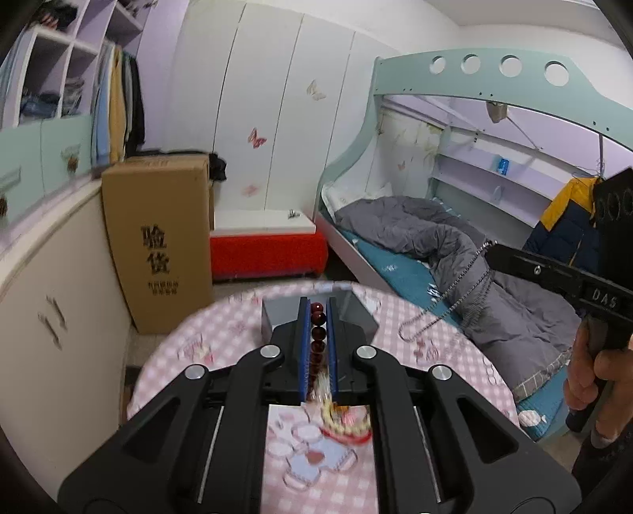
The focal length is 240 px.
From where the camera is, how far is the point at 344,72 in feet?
4.588

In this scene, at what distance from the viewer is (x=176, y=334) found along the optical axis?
30.6cm

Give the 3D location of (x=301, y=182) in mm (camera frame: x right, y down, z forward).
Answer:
(-123, -434, 1708)

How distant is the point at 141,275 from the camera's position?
0.840 metres

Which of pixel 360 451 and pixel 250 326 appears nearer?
pixel 360 451

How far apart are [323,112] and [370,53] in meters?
0.628

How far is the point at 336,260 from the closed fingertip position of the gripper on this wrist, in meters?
1.772

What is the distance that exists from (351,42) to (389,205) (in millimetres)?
1243

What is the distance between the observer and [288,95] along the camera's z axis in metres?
1.366

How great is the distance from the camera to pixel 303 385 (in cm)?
6.8

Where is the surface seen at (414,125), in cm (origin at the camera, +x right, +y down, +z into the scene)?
(81.2, -100.6, 179.7)

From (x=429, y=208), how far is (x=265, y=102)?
1.340 metres

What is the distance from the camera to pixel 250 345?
0.325 metres

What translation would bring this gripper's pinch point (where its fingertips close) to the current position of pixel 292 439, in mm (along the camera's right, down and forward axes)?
(-30, 187, 79)

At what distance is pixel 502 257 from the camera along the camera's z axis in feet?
0.427

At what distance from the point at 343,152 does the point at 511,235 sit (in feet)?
4.747

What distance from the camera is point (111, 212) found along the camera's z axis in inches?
26.60

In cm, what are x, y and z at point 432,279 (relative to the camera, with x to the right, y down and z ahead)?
(58.1, 18.2, 114.8)

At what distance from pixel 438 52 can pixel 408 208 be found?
1.081 meters

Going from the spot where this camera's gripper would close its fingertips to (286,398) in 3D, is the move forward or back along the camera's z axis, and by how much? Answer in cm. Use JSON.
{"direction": "back", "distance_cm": 6.5}

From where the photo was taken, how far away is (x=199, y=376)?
63 mm

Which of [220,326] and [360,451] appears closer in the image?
[360,451]

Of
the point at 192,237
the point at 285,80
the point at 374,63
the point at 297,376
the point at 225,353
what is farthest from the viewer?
the point at 374,63

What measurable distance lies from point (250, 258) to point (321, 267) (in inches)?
19.90

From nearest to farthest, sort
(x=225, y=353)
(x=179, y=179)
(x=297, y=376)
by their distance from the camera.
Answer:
1. (x=297, y=376)
2. (x=225, y=353)
3. (x=179, y=179)

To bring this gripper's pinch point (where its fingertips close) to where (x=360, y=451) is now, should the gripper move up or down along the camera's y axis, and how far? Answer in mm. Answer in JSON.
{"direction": "down", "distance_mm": 205}

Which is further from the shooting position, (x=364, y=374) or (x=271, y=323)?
(x=271, y=323)
